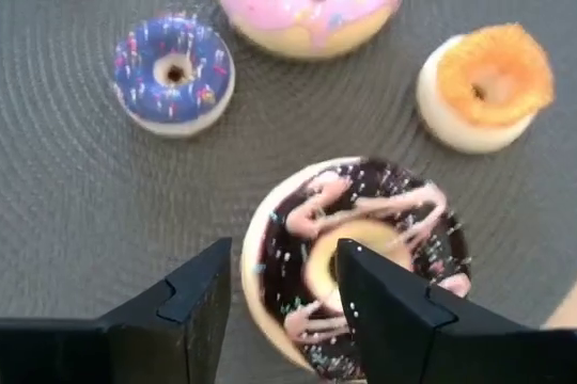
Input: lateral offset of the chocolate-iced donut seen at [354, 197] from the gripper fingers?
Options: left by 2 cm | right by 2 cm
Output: right by 2 cm
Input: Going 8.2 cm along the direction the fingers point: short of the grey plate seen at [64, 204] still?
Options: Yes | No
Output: No
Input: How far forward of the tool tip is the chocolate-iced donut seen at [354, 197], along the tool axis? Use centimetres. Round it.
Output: 1 cm
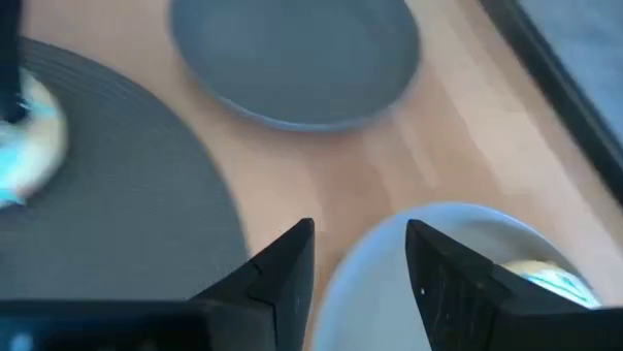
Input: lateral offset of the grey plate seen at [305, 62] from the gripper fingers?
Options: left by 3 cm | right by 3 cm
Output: left by 3 cm
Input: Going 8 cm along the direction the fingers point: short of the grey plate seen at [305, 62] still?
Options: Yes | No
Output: Yes
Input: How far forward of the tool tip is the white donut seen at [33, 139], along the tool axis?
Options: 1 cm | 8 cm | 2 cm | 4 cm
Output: 8 cm
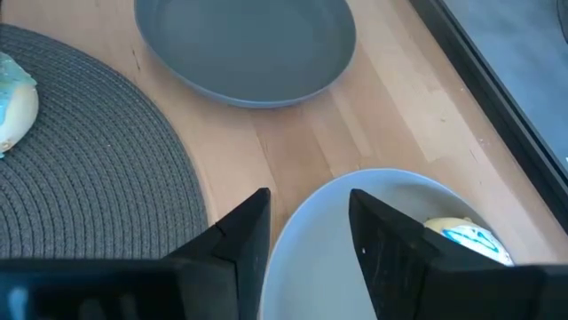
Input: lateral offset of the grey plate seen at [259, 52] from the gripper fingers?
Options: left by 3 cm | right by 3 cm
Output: left by 3 cm
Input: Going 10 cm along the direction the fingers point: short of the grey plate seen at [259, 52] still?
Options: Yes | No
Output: Yes
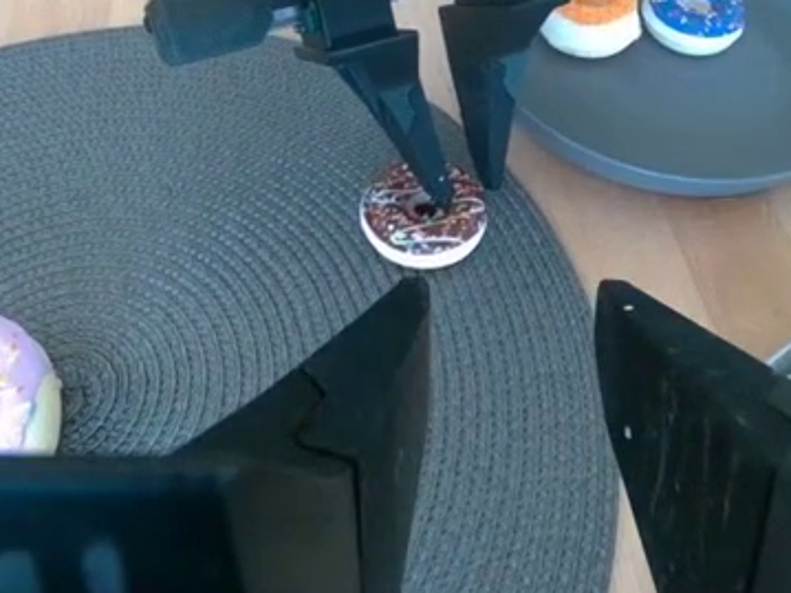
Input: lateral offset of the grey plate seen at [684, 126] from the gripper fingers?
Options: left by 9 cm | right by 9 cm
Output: right by 9 cm
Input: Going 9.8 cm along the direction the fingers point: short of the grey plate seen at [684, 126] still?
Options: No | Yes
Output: Yes
